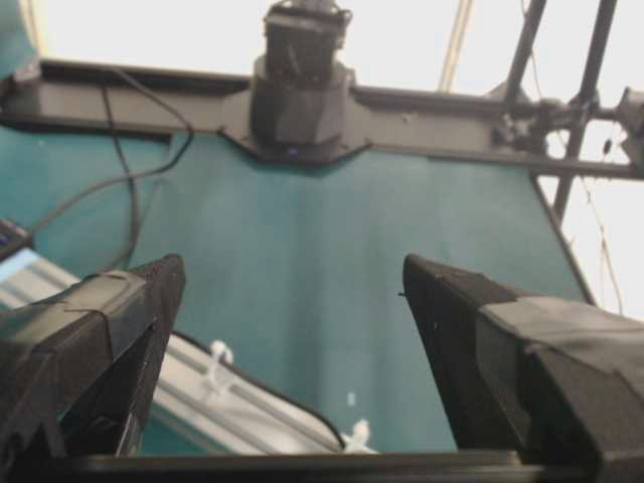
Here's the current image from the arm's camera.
estimated 3D distance, the point at (614, 171) to the point at (465, 206) = 245mm
camera range to the point at (614, 171) = 854mm
less depth (the point at (465, 206) vs the point at (352, 114)) = the point at (465, 206)
